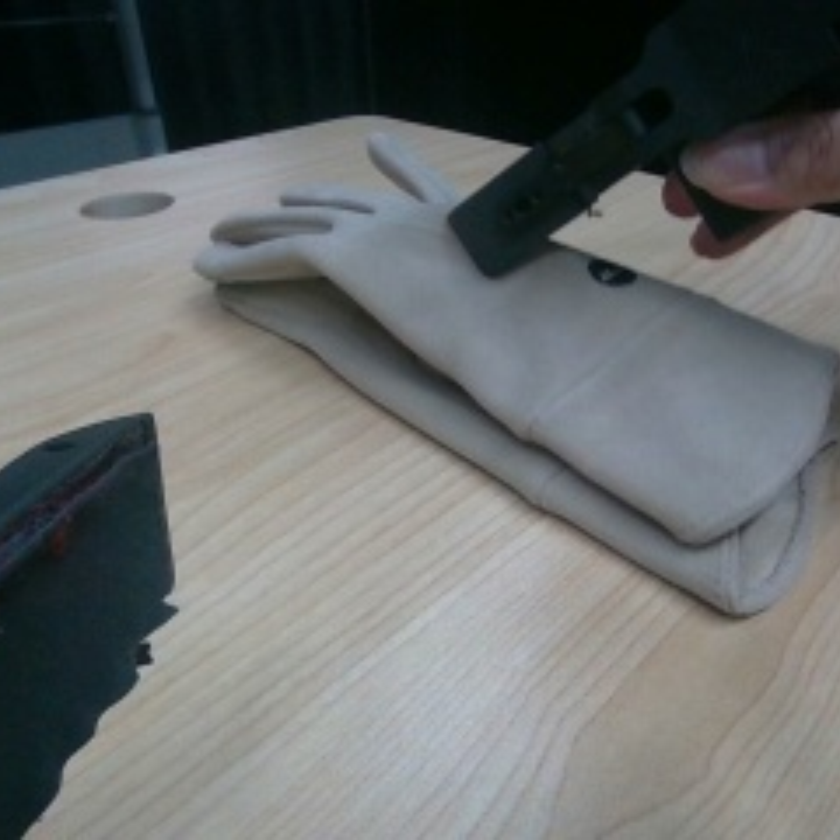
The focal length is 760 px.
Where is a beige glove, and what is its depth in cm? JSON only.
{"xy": [635, 404], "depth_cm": 20.2}
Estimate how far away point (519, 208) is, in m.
0.217
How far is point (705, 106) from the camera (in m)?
0.172
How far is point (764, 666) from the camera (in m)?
0.162
